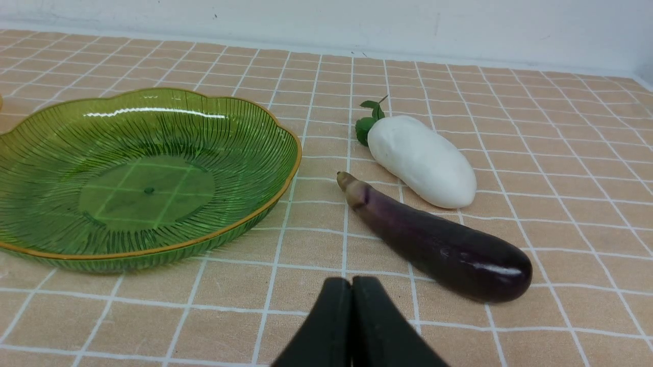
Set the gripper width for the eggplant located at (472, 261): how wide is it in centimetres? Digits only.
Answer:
4.0
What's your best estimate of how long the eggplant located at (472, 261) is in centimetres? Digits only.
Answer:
13.6
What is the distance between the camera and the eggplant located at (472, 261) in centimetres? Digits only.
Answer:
29.3
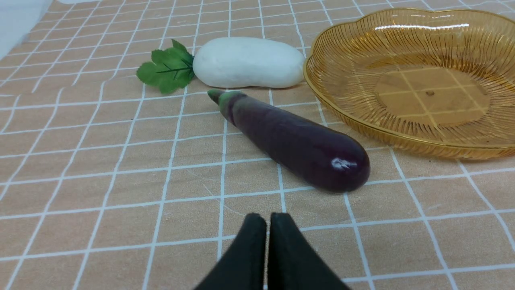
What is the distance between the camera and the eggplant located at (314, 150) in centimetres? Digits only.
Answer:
25.0
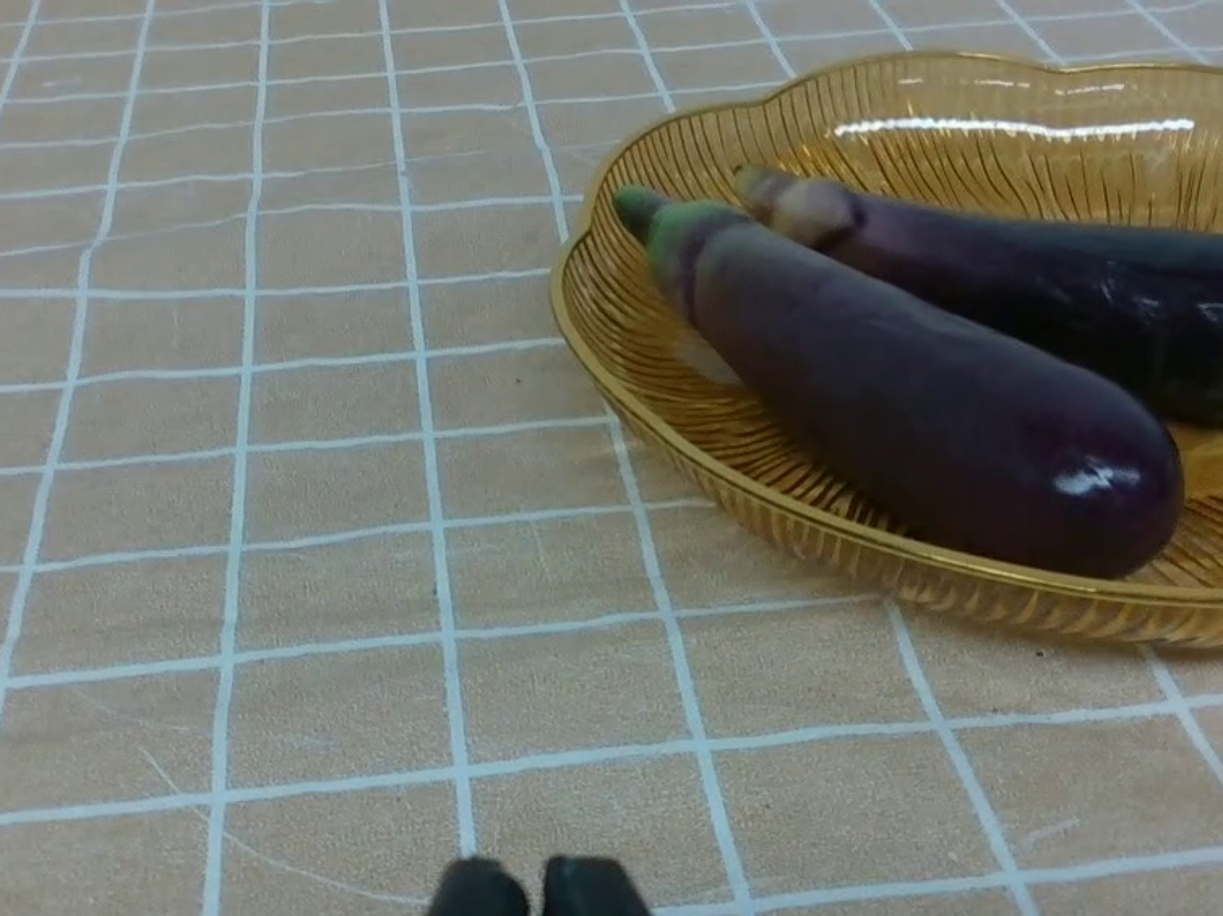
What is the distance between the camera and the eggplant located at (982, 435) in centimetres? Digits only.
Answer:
28.6
